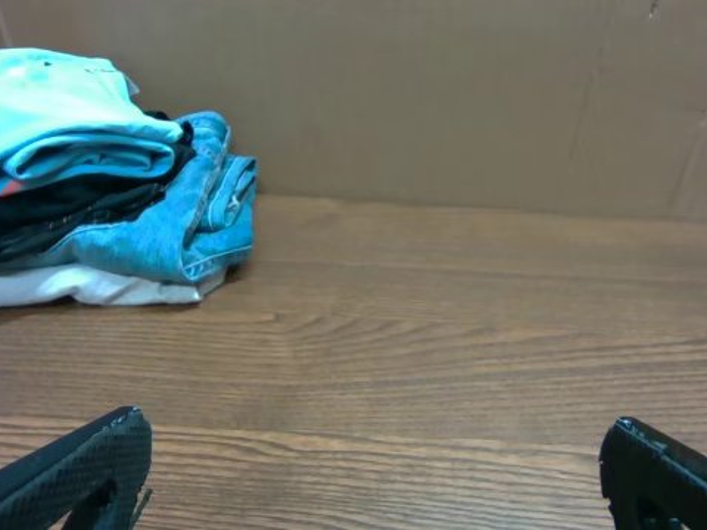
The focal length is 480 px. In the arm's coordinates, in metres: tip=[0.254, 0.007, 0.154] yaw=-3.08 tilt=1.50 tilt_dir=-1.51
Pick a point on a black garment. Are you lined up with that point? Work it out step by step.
Black garment: at (3, 228)
Going straight down, the gripper lands: below the image
Gap right in the image ≈ -0.270 m
Gap up in the image ≈ 0.247 m
Image right, in the arm's axes = (cos(yaw), sin(yaw)) = (cos(-3.08), sin(-3.08)) = (-0.998, -0.062)
Image up, in the arm's axes = (-sin(yaw), cos(yaw)) = (0.062, -0.998)
Move = gap right * image right + gap up * image up = -0.270 * (-0.998, -0.062) + 0.247 * (0.062, -0.998) = (0.285, -0.230) m
Target = tip + move = (0.254, 0.007) + (0.285, -0.230) = (0.539, -0.223) m
Distance to move = sqrt(0.285^2 + (-0.230)^2) = 0.366 m
Lined up (within 0.02 m)? 0.366 >= 0.02, so no
